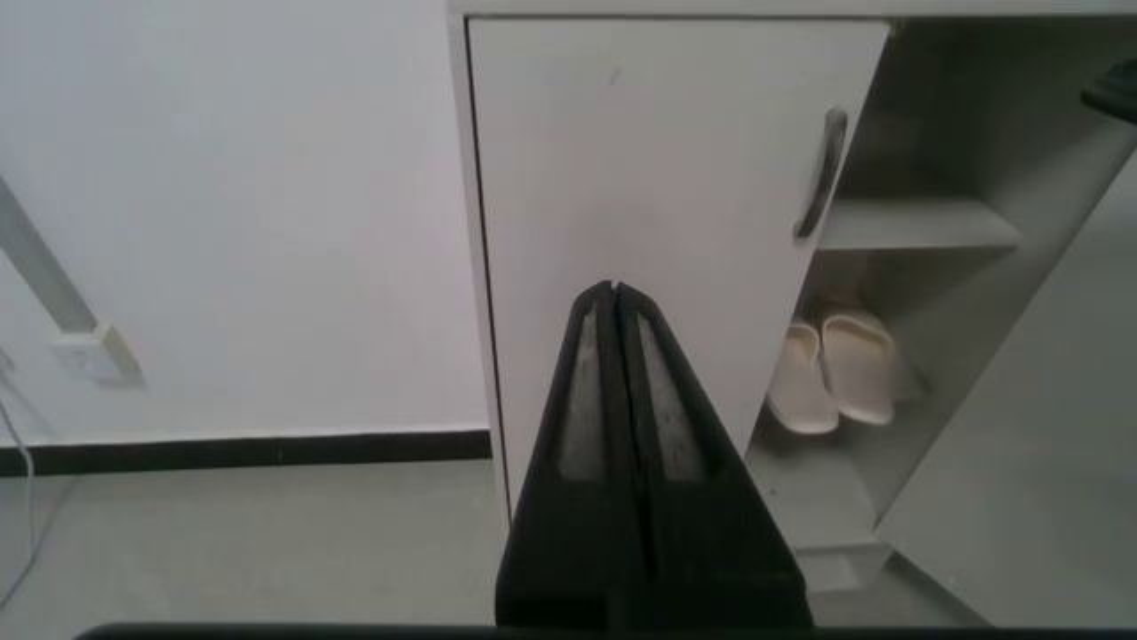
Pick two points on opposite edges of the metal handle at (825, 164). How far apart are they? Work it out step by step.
True span ≈ 8.6 cm
Edge pixels: (805, 239), (841, 109)
Apparent span = √((841 - 805)² + (239 - 109)²) = 135 px
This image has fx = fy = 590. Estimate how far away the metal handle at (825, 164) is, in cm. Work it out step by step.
Distance from the camera = focal length · true span / apparent span = 590 · 8.6 / 135 = 37.6 cm
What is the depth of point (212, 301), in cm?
71.7
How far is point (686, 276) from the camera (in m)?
0.41
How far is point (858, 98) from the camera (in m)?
0.34
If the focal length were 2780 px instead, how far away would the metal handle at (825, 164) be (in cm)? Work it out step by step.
Distance from the camera = focal length · true span / apparent span = 2780 · 8.6 / 135 = 177.1 cm
